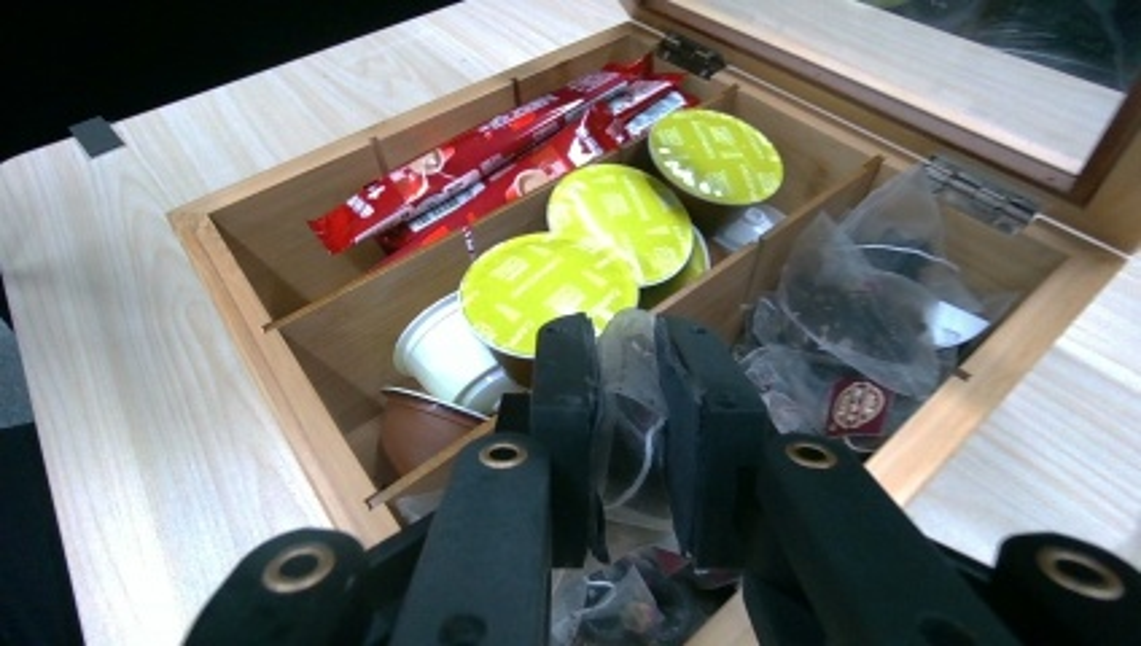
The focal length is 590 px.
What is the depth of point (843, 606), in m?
0.049
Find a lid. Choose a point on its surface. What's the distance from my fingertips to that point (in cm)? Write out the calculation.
Where the fingertips would meet: at (615, 356), depth ≈ 11.2 cm
Lid: at (614, 208), depth ≈ 20.8 cm
Ahead = object depth − fingertip depth = 20.8 − 11.2 = 9.6 cm
Right of the fingertips ≈ 0.7 cm
Down from the fingertips ≈ -4.7 cm
Straight-line distance = √(ahead² + right² + down²) = √(9.6² + 0.7² + (-4.7)²) = 10.7 cm
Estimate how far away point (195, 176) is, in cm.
34.8
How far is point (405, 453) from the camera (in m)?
0.172
